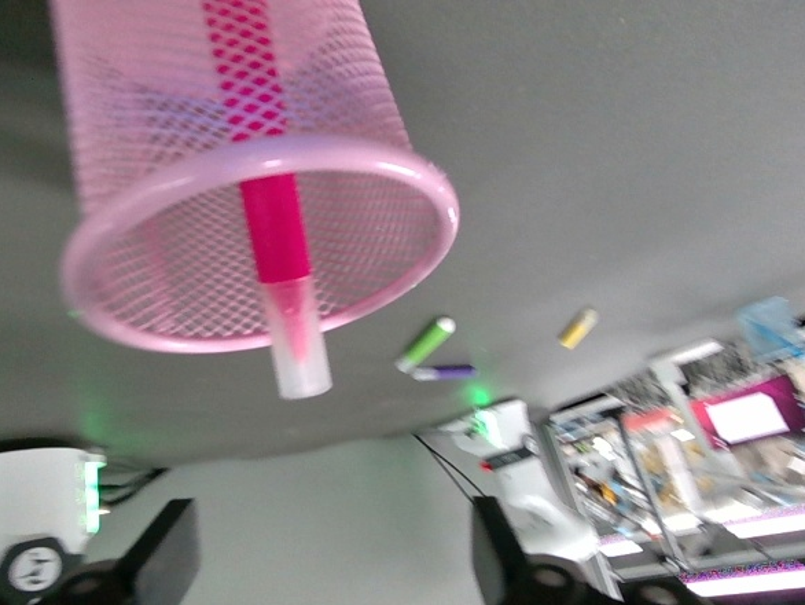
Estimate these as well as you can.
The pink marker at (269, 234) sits 94 millimetres from the gripper's fingertips.
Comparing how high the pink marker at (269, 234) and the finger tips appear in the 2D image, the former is higher.
